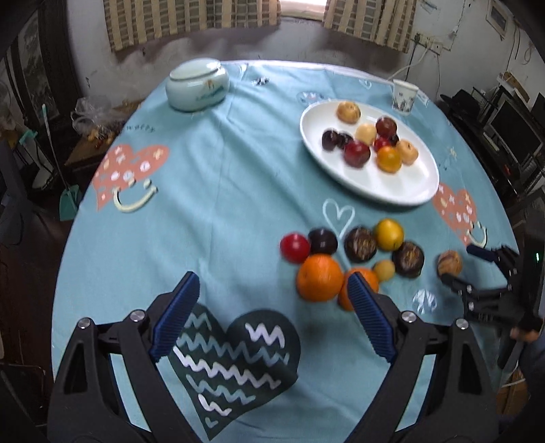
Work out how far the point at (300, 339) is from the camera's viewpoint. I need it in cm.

18 cm.

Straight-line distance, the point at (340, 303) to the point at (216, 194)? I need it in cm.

19 cm.

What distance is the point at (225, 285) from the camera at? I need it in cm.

20 cm.

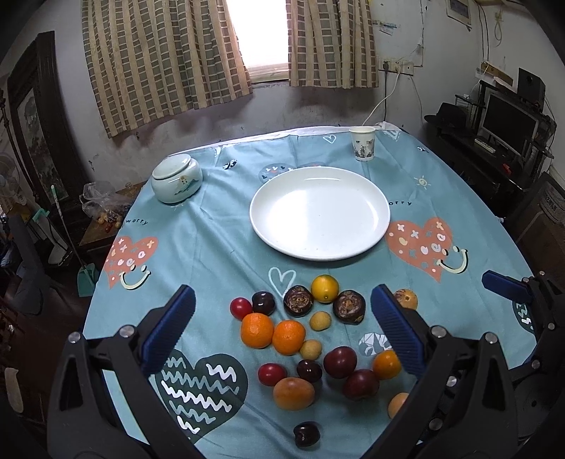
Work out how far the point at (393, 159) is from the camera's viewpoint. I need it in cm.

52 cm.

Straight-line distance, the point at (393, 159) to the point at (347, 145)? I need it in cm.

14 cm.

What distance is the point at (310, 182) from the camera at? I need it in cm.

46 cm.

